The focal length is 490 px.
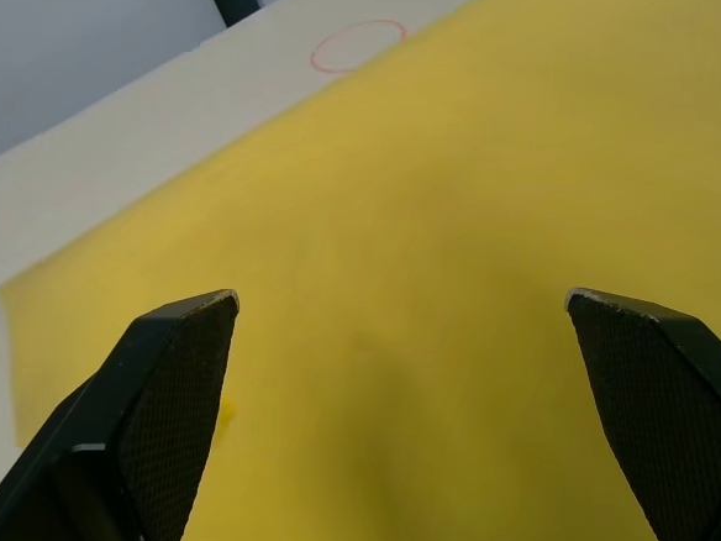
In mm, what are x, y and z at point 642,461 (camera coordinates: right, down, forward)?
(44, 30, 75)

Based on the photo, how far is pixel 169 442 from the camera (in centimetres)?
6.7

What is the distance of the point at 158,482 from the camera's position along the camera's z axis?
64mm

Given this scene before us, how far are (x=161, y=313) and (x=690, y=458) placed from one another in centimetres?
8.0

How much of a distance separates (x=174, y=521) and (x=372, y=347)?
108mm

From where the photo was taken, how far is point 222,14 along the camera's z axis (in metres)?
0.704

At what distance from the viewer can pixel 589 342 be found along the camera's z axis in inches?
3.68

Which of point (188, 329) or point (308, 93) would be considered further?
point (308, 93)

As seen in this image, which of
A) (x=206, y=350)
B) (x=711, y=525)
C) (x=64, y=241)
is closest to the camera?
(x=711, y=525)

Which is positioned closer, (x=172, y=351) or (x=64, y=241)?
(x=172, y=351)

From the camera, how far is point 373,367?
0.165 metres

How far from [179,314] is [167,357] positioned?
1.1 cm

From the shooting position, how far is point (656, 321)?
0.073 m

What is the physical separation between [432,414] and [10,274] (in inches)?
12.88

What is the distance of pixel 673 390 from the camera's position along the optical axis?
2.69 inches

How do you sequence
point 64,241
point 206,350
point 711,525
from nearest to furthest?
point 711,525 < point 206,350 < point 64,241

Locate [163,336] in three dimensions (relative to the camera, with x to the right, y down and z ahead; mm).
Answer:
(-28, 9, 69)

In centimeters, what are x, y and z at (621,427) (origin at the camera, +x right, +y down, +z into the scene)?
(4.4, 2.7, 8.1)

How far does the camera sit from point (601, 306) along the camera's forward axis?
0.289 ft

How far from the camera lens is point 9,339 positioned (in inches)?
10.87

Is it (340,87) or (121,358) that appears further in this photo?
(340,87)

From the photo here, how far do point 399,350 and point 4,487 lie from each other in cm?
12.6

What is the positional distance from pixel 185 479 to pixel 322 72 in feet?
1.238
